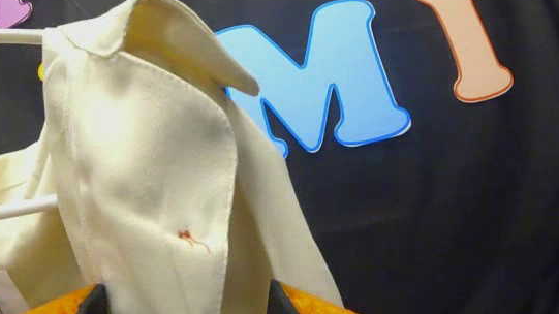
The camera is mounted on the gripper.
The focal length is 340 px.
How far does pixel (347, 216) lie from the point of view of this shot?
631 mm
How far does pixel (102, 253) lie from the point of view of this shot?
120 mm
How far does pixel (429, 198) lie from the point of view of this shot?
624 mm
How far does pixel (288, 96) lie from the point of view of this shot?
604 mm
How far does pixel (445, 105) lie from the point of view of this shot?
596 mm
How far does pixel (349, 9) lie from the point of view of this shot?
580 mm
